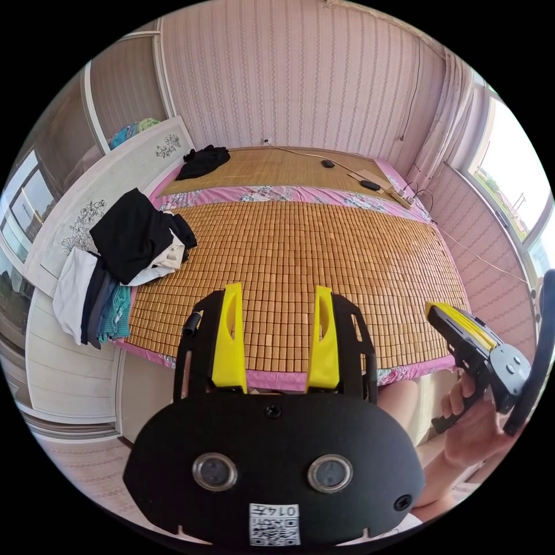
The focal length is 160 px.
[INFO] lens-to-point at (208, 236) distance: 0.842 m.
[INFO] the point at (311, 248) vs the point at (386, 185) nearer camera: The point at (311, 248).
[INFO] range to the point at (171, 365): 0.549 m.
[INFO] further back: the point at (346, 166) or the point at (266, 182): The point at (346, 166).
